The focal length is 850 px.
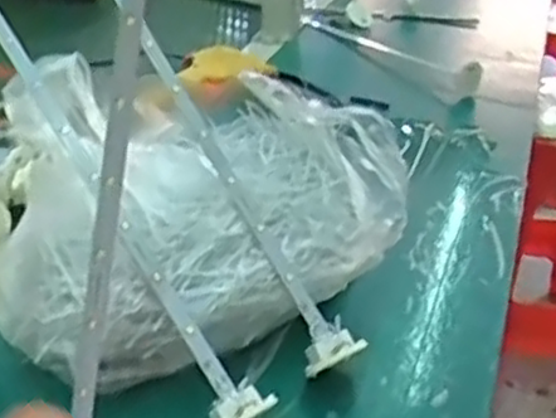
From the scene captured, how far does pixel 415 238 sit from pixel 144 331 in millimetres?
264

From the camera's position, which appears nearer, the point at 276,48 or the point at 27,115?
the point at 27,115

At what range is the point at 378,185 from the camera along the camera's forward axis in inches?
23.13

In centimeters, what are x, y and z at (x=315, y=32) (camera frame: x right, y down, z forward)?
(5.1, -24.5, 116.5)

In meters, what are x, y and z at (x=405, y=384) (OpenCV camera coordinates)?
(0.074, 0.102, 0.496)

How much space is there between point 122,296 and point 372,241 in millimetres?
161

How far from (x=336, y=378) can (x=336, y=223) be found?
94 millimetres

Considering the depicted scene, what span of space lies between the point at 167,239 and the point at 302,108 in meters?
0.16

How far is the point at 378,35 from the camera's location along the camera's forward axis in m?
1.14

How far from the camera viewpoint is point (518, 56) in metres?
1.12

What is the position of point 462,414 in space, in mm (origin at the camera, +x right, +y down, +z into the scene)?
(106, 118, 488)

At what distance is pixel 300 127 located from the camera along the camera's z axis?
593 mm

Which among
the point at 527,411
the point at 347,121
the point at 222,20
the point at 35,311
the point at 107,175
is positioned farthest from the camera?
the point at 527,411

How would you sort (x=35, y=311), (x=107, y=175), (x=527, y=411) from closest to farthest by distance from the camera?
1. (x=107, y=175)
2. (x=35, y=311)
3. (x=527, y=411)

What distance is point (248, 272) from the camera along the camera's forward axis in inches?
19.19

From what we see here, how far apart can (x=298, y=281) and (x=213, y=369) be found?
85mm

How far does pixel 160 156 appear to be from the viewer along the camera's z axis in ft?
1.71

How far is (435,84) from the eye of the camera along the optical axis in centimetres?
97.9

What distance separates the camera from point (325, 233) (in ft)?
1.70

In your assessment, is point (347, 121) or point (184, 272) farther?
point (347, 121)

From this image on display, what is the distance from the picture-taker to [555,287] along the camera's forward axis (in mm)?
2009

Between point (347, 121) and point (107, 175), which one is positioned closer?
point (107, 175)

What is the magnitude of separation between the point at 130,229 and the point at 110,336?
0.189ft
